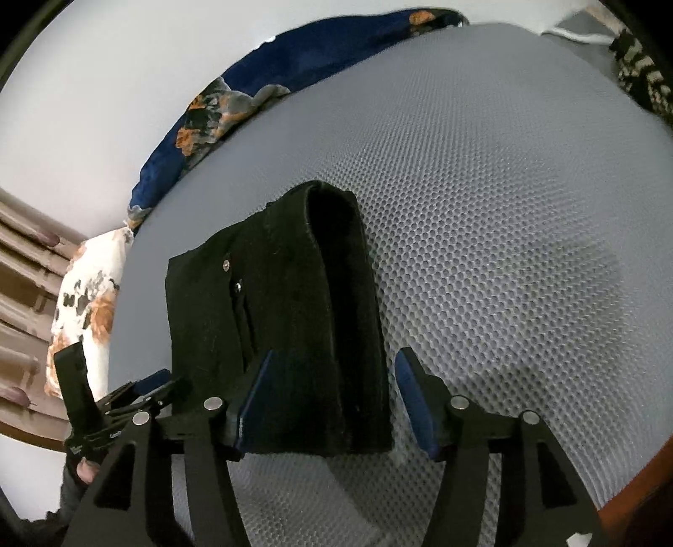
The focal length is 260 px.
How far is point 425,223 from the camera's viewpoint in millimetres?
173

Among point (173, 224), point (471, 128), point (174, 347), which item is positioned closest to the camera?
point (471, 128)

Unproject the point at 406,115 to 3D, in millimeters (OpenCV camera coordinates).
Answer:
(76, -182, 225)

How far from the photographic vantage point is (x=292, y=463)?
0.154 m

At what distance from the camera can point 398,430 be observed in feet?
0.433

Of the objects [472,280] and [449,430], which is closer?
[449,430]

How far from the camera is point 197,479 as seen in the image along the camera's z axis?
0.044m

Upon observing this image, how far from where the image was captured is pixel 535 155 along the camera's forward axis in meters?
0.141

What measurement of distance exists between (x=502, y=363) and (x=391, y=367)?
2.67 inches

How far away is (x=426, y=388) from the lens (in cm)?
8.3

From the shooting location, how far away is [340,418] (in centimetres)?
12.8

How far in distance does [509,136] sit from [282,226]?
206 millimetres

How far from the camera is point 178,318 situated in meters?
0.243

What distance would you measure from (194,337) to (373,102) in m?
0.334

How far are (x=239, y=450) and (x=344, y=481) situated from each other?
112mm

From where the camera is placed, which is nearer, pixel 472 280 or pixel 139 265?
pixel 472 280

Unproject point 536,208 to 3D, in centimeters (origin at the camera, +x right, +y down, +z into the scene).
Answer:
(13.9, -5.4, 13.3)

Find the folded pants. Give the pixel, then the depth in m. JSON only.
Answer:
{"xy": [286, 319], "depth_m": 0.155}
